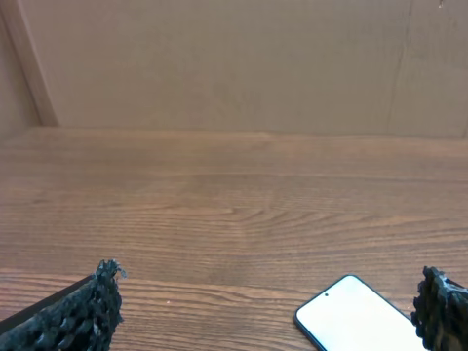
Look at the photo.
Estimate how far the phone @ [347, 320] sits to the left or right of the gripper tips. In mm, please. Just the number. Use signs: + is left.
-63

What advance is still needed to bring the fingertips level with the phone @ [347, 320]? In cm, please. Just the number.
11

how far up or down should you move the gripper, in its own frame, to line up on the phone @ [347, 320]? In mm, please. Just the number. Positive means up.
-150

